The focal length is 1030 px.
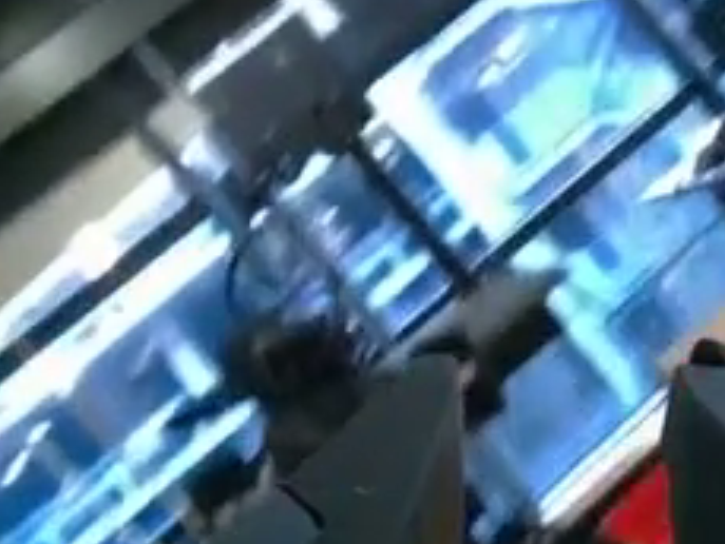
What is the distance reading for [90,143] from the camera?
10.958 feet

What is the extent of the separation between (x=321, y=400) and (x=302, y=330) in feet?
0.198

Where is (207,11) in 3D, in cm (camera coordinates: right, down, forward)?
(-48.3, -83.2, 328.5)

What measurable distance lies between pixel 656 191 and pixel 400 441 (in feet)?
10.550

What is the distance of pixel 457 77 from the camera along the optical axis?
3243mm

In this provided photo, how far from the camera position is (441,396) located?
93mm

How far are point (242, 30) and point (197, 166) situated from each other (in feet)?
1.566

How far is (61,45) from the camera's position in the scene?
3.238m

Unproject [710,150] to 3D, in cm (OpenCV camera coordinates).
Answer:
(105.0, -36.6, 298.1)

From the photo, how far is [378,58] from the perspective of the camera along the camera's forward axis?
10.678ft

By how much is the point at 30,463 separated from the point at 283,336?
2.976 meters

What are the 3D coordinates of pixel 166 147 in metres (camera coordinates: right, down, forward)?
(-0.586, -0.384, 3.186)

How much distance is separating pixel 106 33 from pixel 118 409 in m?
1.186

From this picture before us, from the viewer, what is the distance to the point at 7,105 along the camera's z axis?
10.714 ft

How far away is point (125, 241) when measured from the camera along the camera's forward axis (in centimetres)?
334.7

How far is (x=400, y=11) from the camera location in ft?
10.613

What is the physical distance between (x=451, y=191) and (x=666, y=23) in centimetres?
86.0

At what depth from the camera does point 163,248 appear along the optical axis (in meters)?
3.344
